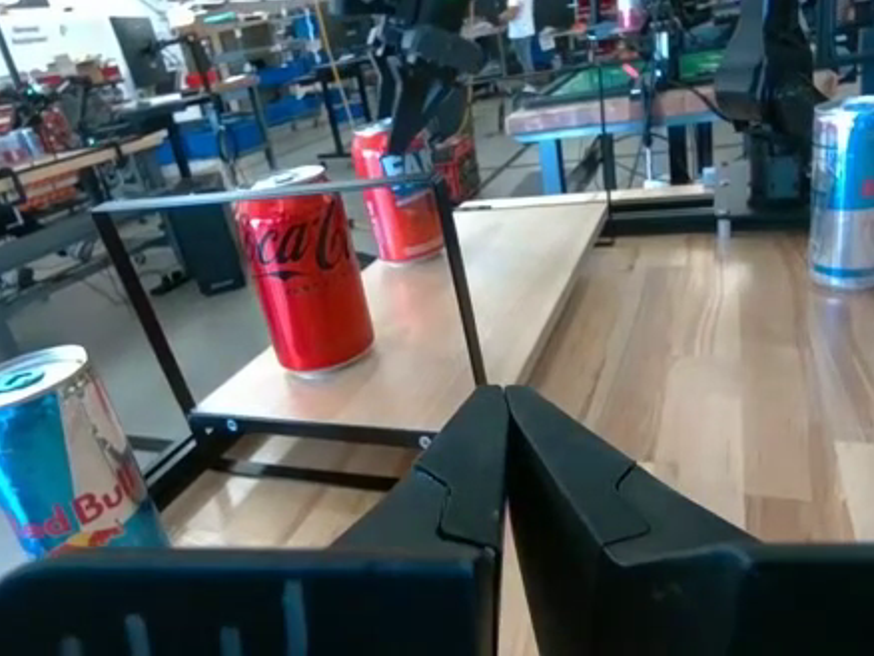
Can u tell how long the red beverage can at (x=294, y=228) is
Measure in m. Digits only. 0.111
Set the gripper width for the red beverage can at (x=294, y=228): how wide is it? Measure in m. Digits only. 0.063
